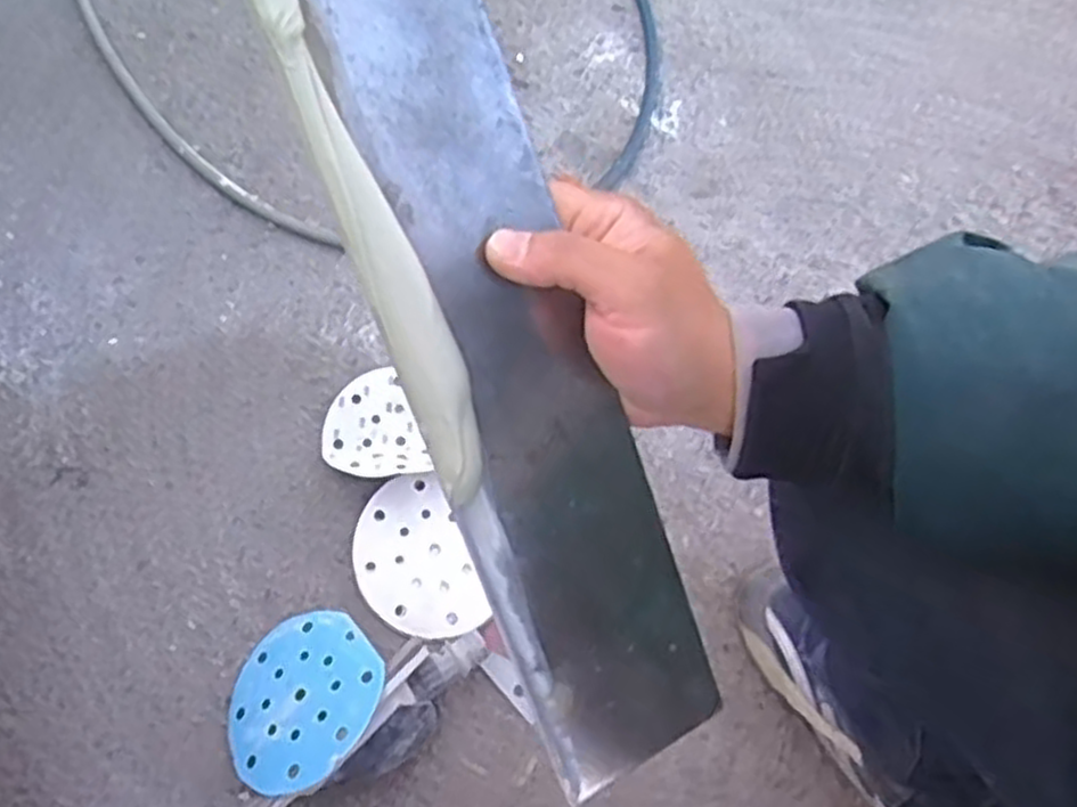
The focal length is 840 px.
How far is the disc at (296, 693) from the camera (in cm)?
67.7
